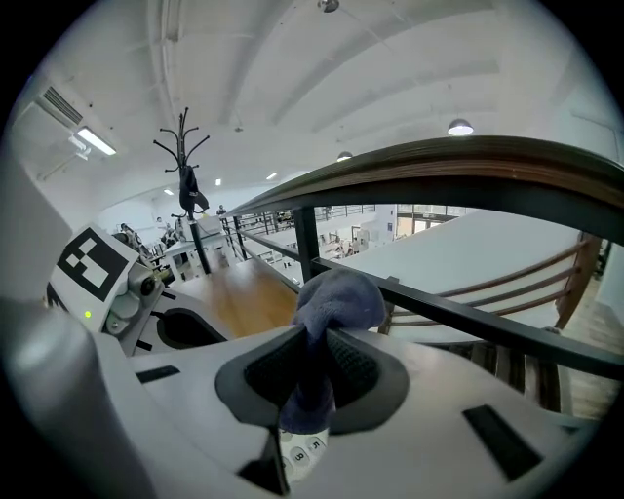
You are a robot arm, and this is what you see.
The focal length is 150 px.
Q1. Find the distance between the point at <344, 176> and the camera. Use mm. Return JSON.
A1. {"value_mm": 214}

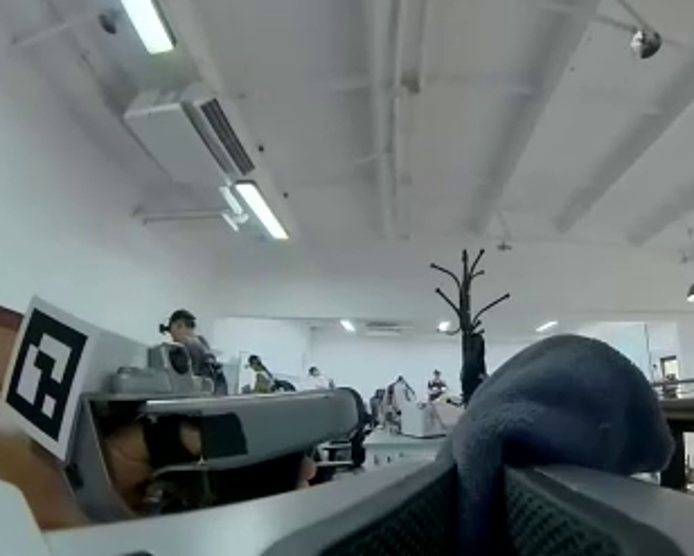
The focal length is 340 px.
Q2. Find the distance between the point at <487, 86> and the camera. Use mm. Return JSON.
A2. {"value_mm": 3116}

